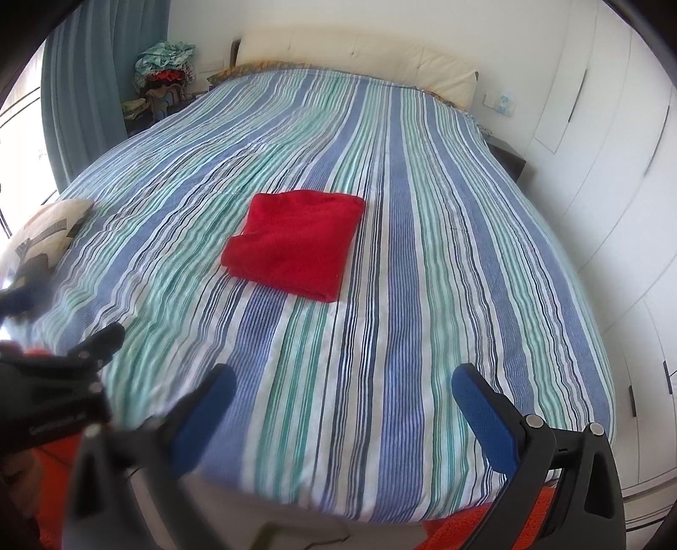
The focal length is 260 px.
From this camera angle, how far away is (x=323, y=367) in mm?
329

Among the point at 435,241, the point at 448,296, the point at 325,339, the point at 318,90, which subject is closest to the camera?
the point at 325,339

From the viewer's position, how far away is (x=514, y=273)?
484mm

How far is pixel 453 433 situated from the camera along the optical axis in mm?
280

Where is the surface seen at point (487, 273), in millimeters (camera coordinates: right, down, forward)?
(301, -37, 478)

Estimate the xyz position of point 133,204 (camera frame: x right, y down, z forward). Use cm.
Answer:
(-55.0, -22.7, 49.3)

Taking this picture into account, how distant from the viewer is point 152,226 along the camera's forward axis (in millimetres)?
448

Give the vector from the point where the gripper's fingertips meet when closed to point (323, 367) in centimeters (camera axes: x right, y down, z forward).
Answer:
(-2.6, 6.2, 19.9)

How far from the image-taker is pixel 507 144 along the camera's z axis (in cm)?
141.4

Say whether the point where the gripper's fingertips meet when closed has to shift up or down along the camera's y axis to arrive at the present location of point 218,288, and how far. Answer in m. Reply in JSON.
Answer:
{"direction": "up", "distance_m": 0.040}

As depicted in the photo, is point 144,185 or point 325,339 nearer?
point 325,339

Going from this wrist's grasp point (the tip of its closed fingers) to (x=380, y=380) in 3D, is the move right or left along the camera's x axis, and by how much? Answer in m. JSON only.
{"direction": "right", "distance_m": 0.050}

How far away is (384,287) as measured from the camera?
42.1 cm

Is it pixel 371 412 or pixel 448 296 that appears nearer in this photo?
pixel 371 412

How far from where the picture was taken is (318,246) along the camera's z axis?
17.43 inches

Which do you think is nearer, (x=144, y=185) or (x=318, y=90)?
(x=144, y=185)

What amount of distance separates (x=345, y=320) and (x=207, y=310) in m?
0.211

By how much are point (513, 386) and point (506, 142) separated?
1985 millimetres

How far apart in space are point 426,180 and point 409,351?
553mm

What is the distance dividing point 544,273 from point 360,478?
1.918 feet

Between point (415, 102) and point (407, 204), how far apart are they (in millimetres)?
1064

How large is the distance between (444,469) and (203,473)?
29.0cm

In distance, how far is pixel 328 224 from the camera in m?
0.490

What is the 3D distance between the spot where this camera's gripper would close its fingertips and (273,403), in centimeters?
20.4

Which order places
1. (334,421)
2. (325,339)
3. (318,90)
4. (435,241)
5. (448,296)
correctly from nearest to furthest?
(334,421) → (325,339) → (448,296) → (435,241) → (318,90)

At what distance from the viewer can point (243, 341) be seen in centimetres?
34.1

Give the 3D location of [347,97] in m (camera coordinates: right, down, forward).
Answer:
(0.028, -1.050, 1.131)
